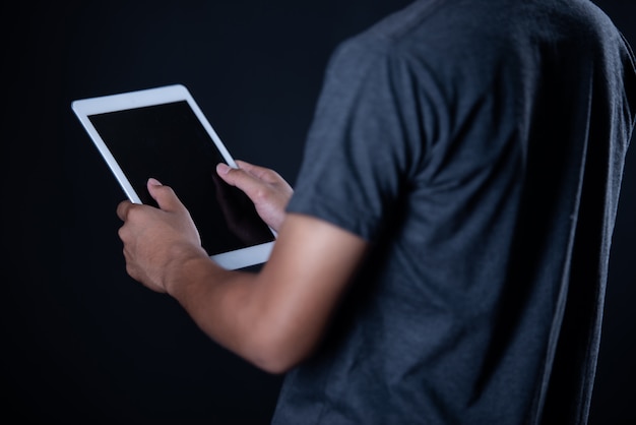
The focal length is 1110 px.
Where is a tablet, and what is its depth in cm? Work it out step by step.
Pixel: (178, 166)
Endpoints: (107, 97), (267, 257)
Span in pixels = √((267 - 107)² + (257 - 97)²) = 226 px
Actual span ≈ 22.0 cm
Distance = focal length × actual span / span in pixels = 1110 × 22.0 / 226 = 108.1 cm
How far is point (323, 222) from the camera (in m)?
0.77
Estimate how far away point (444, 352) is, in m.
0.84
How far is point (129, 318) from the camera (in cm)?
136.3
